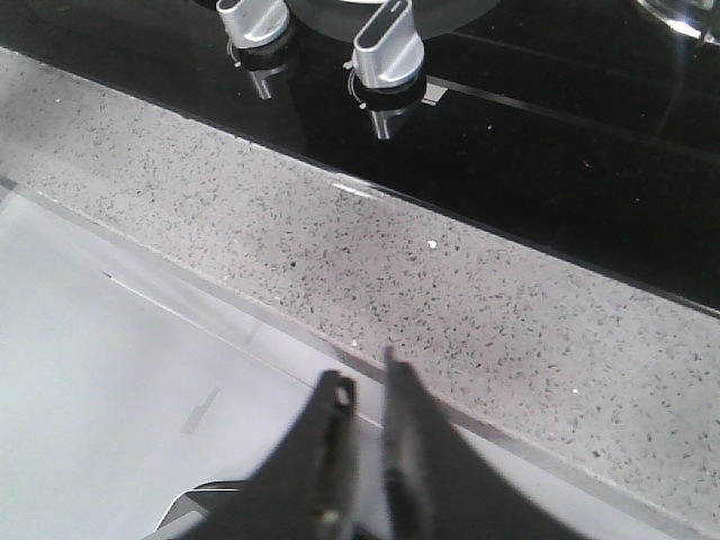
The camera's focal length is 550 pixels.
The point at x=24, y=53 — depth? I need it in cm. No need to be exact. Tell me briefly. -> Seen from the camera, the point at x=24, y=53 lies at a depth of 40 centimetres.
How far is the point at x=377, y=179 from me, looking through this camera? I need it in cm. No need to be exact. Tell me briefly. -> Along the camera's viewing axis, the point at x=377, y=179 is 30 centimetres out.
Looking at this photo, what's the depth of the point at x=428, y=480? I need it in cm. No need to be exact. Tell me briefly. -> The depth of the point at x=428, y=480 is 7 centimetres.
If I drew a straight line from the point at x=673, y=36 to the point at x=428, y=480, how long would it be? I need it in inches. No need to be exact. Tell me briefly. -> The point at x=673, y=36 and the point at x=428, y=480 are 13 inches apart.
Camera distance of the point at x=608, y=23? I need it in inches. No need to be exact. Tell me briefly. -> From where the picture was taken, the point at x=608, y=23 is about 13 inches away.
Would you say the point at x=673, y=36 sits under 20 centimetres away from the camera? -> no
